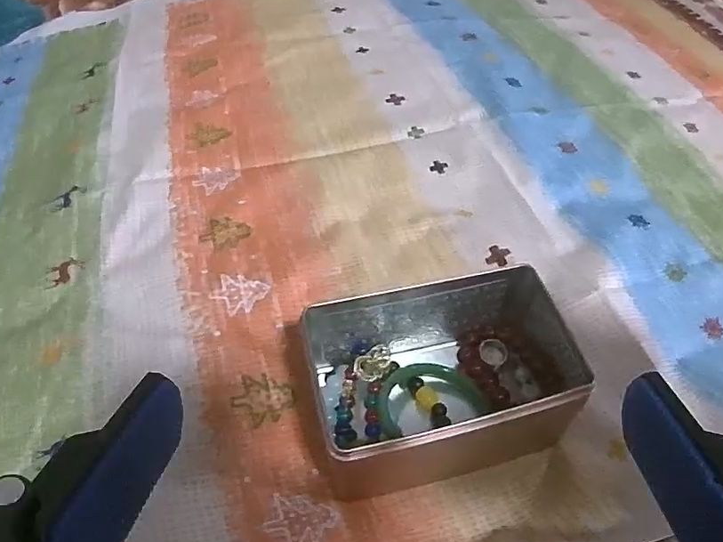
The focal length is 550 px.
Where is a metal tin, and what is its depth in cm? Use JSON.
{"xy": [423, 318], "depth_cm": 32.5}
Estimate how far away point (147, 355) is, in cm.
32.1
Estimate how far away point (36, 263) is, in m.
0.370
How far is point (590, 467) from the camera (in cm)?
28.4
